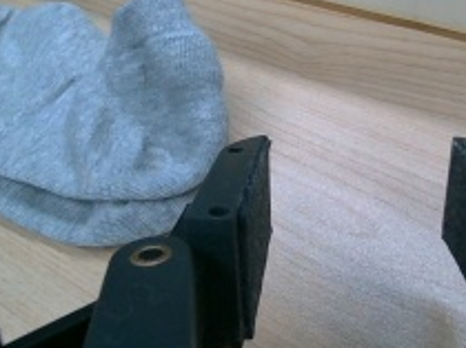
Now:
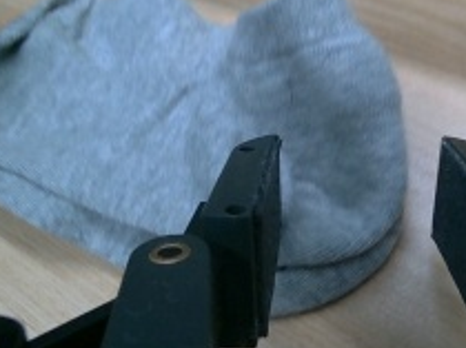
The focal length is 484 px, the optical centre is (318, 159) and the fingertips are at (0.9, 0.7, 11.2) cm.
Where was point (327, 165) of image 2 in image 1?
[171, 131]
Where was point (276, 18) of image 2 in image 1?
[131, 18]
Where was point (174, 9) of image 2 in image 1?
[74, 21]
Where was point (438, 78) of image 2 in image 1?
[280, 76]
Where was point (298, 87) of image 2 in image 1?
[150, 72]
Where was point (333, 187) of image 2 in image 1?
[175, 148]
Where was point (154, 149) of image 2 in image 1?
[40, 124]
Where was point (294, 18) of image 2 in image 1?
[142, 17]
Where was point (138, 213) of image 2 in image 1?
[17, 169]
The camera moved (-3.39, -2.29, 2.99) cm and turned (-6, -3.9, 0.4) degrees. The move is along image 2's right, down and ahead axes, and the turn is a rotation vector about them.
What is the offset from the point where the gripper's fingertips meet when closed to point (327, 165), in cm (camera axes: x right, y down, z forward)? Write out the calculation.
In image 1: (171, 131)
Lens distortion: small
With the camera's turn undone = (171, 131) rotated by (6, 3.9, -0.4) degrees = (205, 82)
Parallax in x = 205 - 327 = -122 px
Pixels from centre = 205 - 318 = -113 px
Depth = (focal length × move right - pixels from centre × move ahead) / parallax = (484 × (-3.39) - (-113) × 2.99) / (-122) = (-1640.76 - (-337.87)) / (-122) = -1302.89 / (-122) = 10.7 cm
Right of the camera = (x - centre x) × depth / focal length = (327 - 318) × 10.7 / 484 = 0.2 cm
Down from the camera = (y - centre y) × depth / focal length = (165 - 159) × 10.7 / 484 = 0.1 cm
Offset = (right, down, depth) - fingertips = (0.2, 0.1, 10.7) - (0.9, 0.7, 11.2) = (-0.7, -0.6, -0.5) cm
Between the fingers? yes
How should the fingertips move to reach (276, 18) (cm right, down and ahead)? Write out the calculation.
In image 1: (131, 18)
Lens distortion: small
With the camera's turn undone = (131, 18) rotated by (6, 3.9, -0.4) degrees = (161, -34)
Parallax in x = 161 - 276 = -115 px
Pixels from centre = 161 - 318 = -157 px
Depth = (focal length × move right - pixels from centre × move ahead) / parallax = (484 × (-3.39) - (-157) × 2.99) / (-115) = (-1640.76 - (-469.43)) / (-115) = -1171.33 / (-115) = 10.2 cm
Right of the camera = (x - centre x) × depth / focal length = (276 - 318) × 10.2 / 484 = -0.9 cm
Down from the camera = (y - centre y) × depth / focal length = (18 - 159) × 10.2 / 484 = -3.0 cm
Offset = (right, down, depth) - fingertips = (-0.9, -3.0, 10.2) - (0.9, 0.7, 11.2) = (-1.8, -3.7, -1.0) cm
Between the fingers? no
